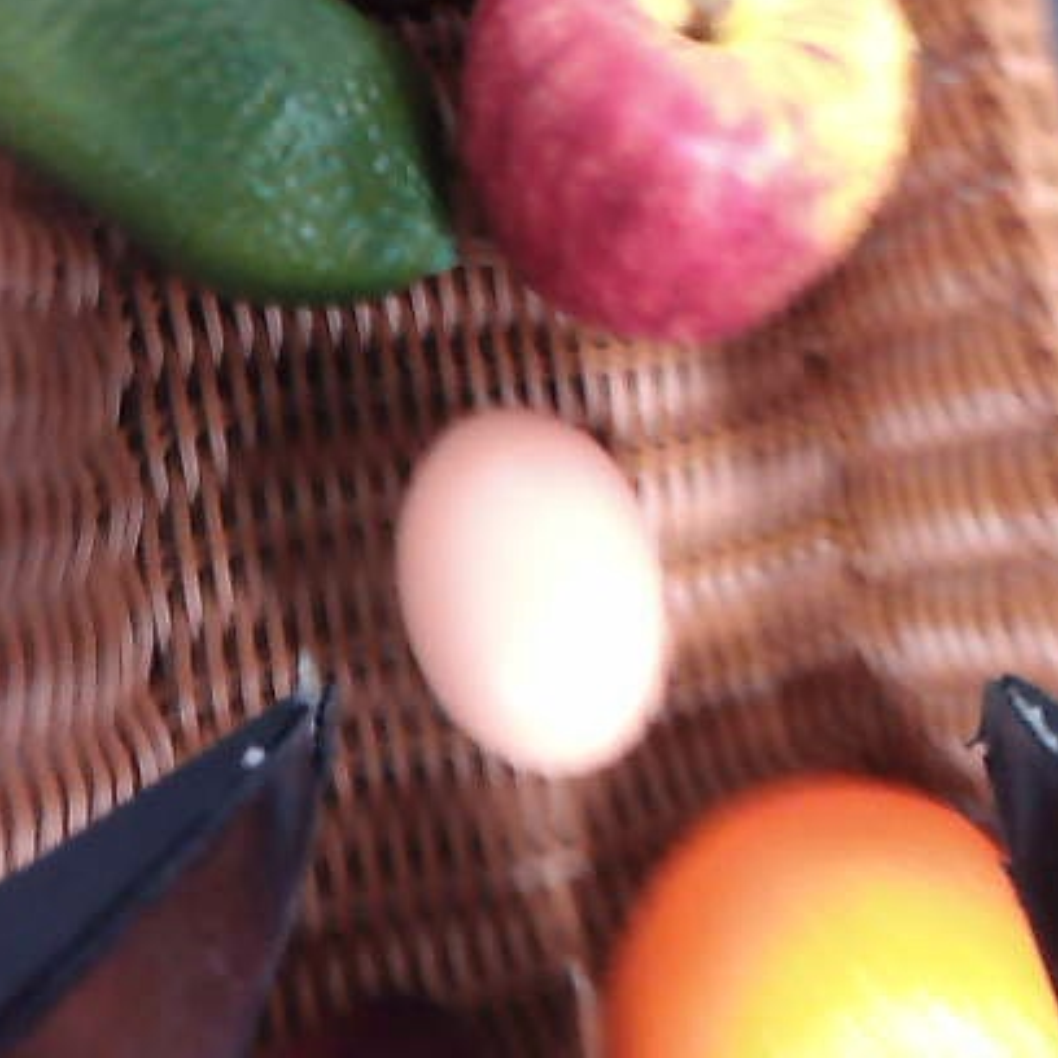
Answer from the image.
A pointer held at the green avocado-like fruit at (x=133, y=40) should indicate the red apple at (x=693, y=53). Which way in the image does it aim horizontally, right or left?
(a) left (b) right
(b)
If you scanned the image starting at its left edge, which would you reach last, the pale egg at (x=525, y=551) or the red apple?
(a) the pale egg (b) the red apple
(b)
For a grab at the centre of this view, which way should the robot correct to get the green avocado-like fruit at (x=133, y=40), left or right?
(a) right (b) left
(b)
